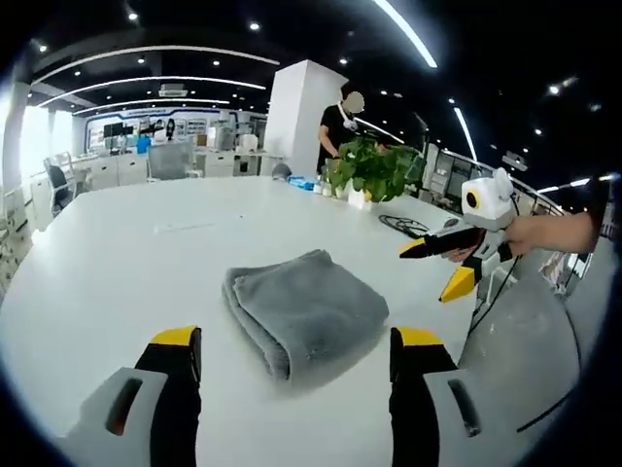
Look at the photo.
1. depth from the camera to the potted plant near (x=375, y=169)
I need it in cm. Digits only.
75.5
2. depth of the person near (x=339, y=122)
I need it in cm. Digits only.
155.1
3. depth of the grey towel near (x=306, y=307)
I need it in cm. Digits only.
25.2
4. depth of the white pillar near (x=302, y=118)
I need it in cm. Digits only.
311.3
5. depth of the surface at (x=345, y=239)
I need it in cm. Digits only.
54.7
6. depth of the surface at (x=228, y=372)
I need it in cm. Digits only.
17.3
